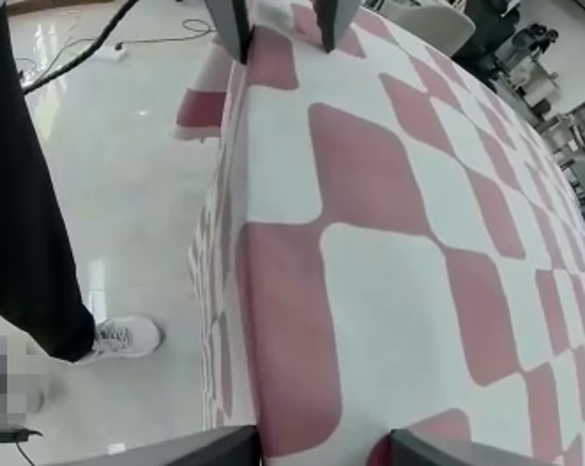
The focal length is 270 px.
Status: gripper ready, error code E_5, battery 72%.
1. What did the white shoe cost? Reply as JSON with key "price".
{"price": "can't tell from the photo"}
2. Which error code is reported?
The reported error code is E_5.
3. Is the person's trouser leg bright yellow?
No, it's black.
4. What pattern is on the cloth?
The cloth has a pink-and-white checkered pattern with rounded corners.
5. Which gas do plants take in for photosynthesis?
Carbon dioxide.
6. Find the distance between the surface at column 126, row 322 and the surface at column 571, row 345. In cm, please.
around 92.6 centimeters
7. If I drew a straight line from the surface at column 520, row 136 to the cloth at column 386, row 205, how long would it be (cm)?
around 43.7 centimeters
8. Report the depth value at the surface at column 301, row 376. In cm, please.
around 8.4 centimeters
